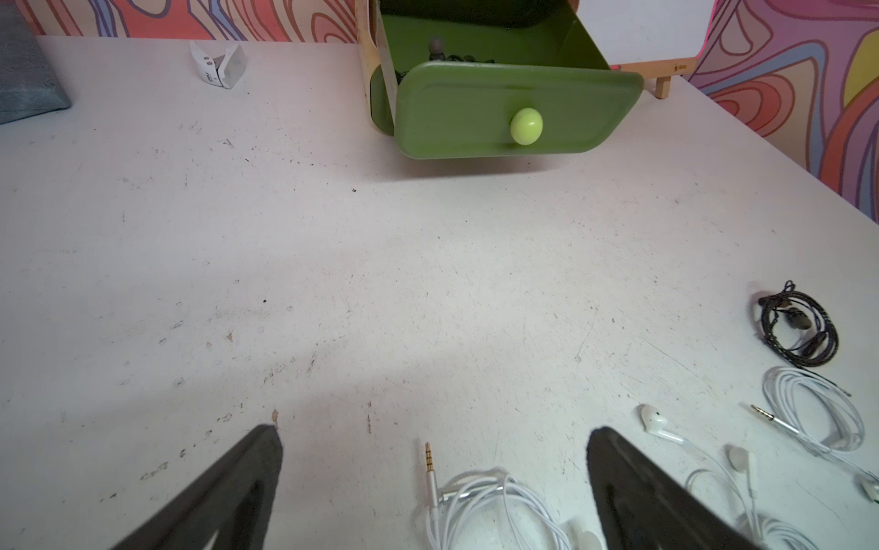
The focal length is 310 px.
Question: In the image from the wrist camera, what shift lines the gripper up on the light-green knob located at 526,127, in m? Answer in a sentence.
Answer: Move 0.063 metres right and 0.073 metres up to align with the light-green knob located at 526,127.

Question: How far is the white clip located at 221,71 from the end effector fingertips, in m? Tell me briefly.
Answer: 0.424 metres.

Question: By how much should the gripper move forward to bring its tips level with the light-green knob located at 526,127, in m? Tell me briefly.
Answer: Looks like 0.186 metres.

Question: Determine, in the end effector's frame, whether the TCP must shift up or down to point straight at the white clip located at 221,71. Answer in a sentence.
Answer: In the tool frame, the vertical direction toward the white clip located at 221,71 is up.

